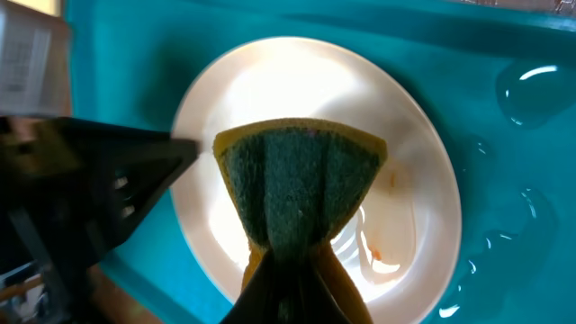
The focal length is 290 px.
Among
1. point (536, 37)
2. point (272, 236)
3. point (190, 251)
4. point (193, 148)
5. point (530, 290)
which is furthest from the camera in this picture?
point (190, 251)

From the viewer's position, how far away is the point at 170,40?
21.4 centimetres

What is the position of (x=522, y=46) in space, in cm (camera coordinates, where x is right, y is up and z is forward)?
(9.6, 4.6, 11.7)

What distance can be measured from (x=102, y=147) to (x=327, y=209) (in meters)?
0.13

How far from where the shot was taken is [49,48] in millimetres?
114

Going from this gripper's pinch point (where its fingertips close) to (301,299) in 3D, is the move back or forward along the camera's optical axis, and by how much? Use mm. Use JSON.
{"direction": "back", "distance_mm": 31}

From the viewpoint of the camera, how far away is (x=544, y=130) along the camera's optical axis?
12.1 centimetres

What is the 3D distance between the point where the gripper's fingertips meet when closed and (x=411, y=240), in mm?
91

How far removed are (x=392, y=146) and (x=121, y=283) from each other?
0.34 meters

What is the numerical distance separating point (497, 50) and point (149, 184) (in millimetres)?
199

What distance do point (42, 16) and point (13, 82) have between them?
0.090 feet

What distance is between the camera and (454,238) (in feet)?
0.47

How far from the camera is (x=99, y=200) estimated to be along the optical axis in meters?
0.14

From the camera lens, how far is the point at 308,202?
85mm

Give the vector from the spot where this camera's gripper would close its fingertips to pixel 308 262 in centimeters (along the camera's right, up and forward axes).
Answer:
(0.6, 0.7, -1.5)

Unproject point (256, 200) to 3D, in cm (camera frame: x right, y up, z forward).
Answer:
(-0.8, -1.2, 8.6)

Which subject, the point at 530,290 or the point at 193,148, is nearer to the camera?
the point at 530,290

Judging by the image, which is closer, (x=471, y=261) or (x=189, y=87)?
(x=471, y=261)

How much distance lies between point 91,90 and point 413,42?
0.929 ft

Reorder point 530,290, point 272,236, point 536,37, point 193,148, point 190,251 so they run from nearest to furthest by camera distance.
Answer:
1. point 272,236
2. point 536,37
3. point 530,290
4. point 193,148
5. point 190,251

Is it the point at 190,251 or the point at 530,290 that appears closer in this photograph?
the point at 530,290

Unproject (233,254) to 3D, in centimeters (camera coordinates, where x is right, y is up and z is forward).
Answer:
(-4.0, -7.3, 22.7)

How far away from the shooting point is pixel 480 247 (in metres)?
0.14

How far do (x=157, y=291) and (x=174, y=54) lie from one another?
0.24 m

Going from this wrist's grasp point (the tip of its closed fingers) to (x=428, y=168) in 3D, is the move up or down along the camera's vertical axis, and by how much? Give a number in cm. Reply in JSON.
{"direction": "up", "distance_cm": 3.1}

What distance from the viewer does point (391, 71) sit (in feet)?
0.48

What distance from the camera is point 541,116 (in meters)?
0.12
